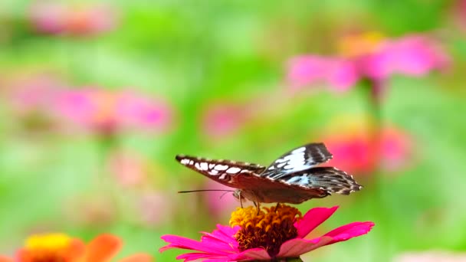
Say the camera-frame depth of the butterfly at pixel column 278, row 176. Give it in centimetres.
43.0
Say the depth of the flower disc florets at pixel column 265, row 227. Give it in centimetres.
42.2
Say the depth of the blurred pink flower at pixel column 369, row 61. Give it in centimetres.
64.7
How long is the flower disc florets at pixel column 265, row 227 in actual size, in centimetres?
2.2
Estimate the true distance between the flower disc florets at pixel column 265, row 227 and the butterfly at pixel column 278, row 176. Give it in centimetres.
1.8
